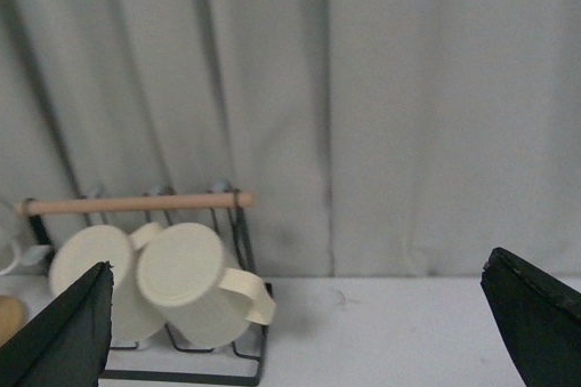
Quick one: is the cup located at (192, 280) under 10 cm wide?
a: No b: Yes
b
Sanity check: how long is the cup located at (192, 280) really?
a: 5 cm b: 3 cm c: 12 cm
c
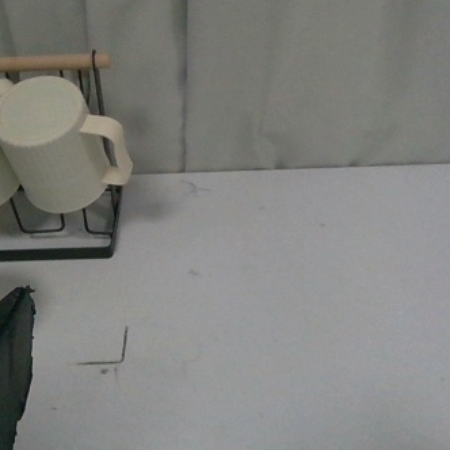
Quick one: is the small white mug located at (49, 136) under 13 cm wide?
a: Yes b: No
a
